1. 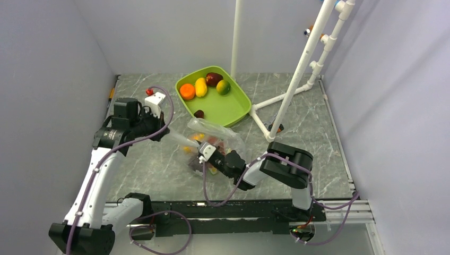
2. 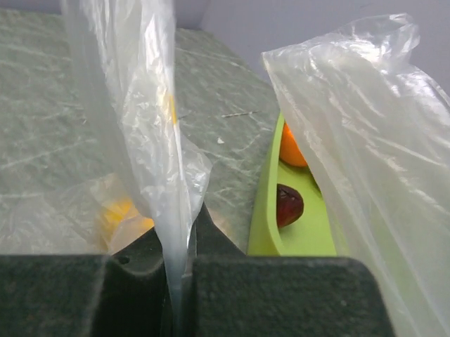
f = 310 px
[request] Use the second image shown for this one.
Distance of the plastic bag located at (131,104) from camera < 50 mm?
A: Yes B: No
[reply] B: No
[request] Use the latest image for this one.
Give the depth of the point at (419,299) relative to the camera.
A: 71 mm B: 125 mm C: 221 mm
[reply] B: 125 mm
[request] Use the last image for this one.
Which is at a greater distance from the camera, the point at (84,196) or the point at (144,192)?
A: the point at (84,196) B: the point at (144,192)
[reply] A: the point at (84,196)
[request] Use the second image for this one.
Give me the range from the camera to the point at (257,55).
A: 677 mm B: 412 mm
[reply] A: 677 mm
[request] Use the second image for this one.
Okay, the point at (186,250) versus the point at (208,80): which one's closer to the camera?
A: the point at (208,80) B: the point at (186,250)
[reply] B: the point at (186,250)
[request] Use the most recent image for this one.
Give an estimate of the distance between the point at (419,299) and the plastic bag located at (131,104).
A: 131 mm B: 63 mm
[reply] A: 131 mm
